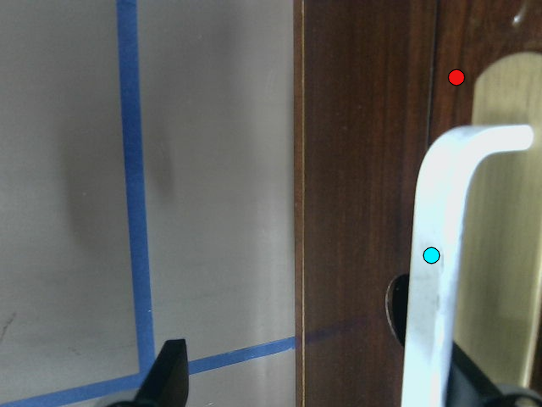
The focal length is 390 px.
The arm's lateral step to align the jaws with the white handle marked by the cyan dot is 1.3 inches right.
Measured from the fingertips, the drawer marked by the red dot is 4.7 inches away.
